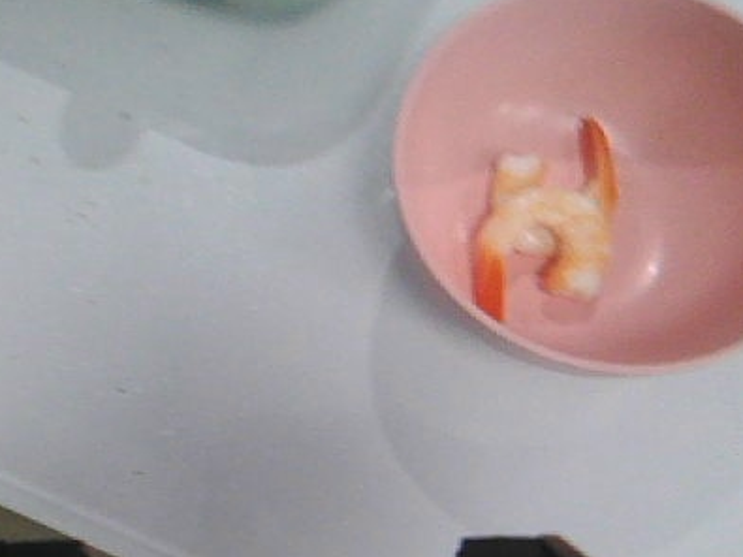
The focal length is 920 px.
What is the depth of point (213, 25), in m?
0.360
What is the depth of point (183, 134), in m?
0.347
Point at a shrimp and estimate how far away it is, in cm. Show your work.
Position in the image: (555, 224)
Edge pixels: (491, 211), (611, 228)
Span in the image = sqrt((611 - 491)^2 + (228 - 211)^2) = 121 px
Real span: about 4.1 cm
Depth = focal length * real span / span in the image = 920 * 4.1 / 121 = 31.2 cm
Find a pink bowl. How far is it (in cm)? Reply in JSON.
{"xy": [719, 127], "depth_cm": 31.3}
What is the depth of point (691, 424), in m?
0.319
